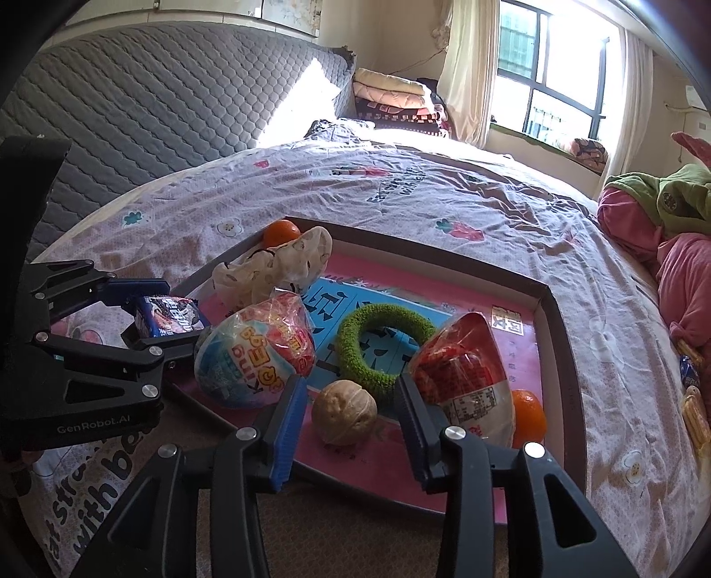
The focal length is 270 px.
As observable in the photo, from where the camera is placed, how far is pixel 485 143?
1938 millimetres

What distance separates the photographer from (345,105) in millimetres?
1322

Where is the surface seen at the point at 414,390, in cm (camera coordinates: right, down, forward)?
(2.3, 2.9, 9.5)

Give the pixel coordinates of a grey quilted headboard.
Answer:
[156,102]

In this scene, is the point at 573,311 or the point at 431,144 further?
the point at 431,144

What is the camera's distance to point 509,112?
6.969 feet

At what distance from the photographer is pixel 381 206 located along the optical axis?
1.325ft

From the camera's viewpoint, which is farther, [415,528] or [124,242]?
[124,242]

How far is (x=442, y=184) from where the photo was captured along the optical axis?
527 millimetres

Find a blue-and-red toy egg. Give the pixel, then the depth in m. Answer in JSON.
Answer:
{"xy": [253, 356], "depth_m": 0.127}

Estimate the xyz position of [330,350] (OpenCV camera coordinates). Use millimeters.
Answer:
(-15, 27, 189)

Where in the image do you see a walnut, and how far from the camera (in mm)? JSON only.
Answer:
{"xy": [345, 418], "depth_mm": 124}

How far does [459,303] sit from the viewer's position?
238 millimetres

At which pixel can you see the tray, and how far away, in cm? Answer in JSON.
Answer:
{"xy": [560, 338], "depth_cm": 17.6}

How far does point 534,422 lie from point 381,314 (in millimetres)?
125

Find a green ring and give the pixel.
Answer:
(385,349)

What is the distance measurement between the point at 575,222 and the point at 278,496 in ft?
2.424

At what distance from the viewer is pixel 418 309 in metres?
0.230

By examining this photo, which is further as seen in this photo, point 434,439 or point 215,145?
point 215,145

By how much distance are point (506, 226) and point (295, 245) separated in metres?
0.392

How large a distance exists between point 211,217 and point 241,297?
232mm

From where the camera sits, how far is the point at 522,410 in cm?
11.6

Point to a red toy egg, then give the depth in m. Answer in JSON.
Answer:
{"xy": [462, 378], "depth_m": 0.103}
